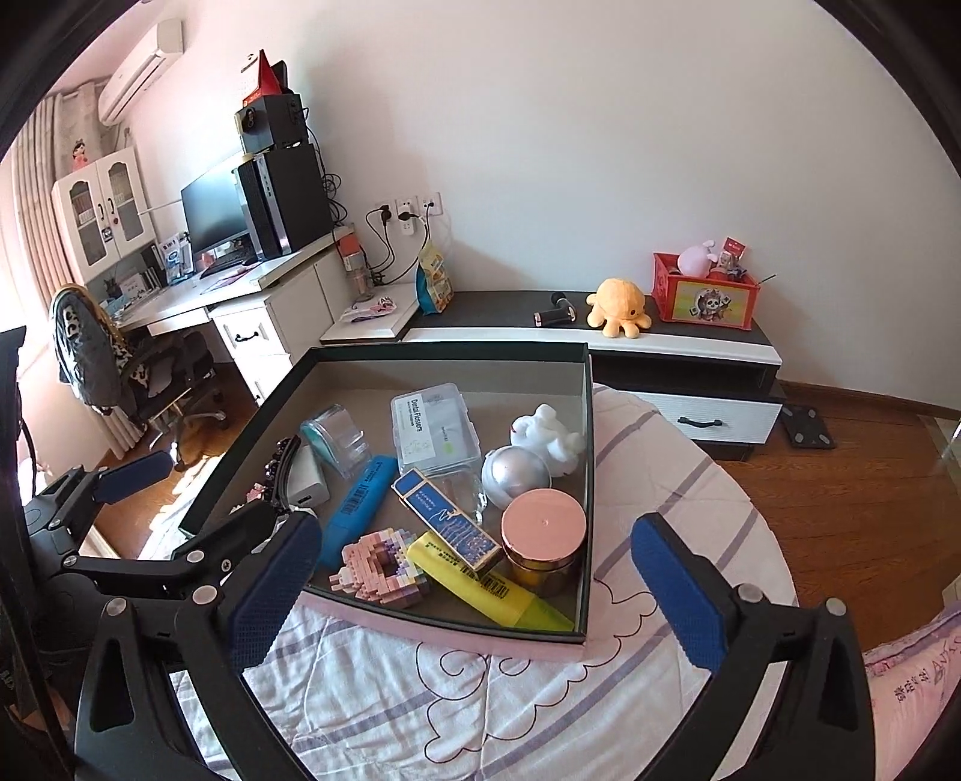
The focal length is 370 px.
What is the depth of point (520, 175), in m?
1.030
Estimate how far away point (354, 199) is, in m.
1.188
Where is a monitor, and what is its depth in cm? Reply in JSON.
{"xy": [211, 204], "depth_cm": 110.7}
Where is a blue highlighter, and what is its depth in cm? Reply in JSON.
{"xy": [355, 513], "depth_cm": 24.7}
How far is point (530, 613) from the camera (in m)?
0.173
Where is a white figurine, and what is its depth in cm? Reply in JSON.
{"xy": [539, 432], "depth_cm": 23.5}
